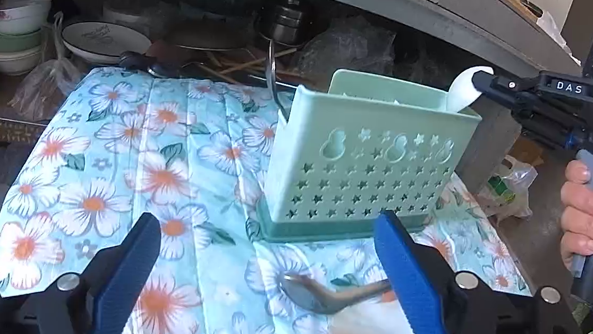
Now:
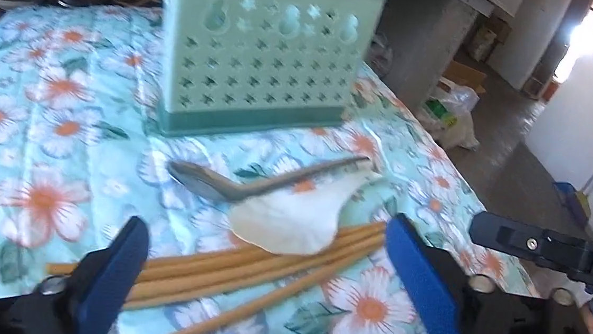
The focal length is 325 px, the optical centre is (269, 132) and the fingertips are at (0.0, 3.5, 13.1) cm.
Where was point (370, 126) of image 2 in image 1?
[446, 229]
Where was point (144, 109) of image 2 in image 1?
[245, 208]
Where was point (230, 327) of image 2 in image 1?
out of view
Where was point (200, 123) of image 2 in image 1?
[301, 232]
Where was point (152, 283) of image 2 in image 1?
out of view
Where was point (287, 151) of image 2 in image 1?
[377, 262]
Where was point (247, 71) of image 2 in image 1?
[352, 190]
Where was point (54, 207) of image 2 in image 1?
[167, 310]
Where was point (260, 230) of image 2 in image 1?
out of view
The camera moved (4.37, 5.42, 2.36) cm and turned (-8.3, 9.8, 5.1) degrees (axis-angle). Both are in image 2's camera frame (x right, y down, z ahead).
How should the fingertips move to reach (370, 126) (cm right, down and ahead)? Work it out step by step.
Same point in image 1: (446, 229)
Lens distortion: too large to triangulate
Depth: about 35.2 cm
Right of the camera: about 11.3 cm
Down from the camera: about -0.7 cm
From the fingertips = (right, down, depth) - fingertips = (11.3, -0.7, 35.2) - (0.0, 3.5, 13.1) = (11.3, -4.2, 22.1) cm
Between the fingers? no
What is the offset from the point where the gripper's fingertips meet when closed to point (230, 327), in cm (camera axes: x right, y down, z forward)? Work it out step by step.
Same point in image 1: out of view, so can't triangulate
Depth: about 15.4 cm
Right of the camera: about -2.1 cm
Down from the camera: about 10.7 cm
From the fingertips = (right, down, depth) - fingertips = (-2.1, 10.7, 15.4) - (0.0, 3.5, 13.1) = (-2.1, 7.2, 2.3) cm
Between the fingers? no
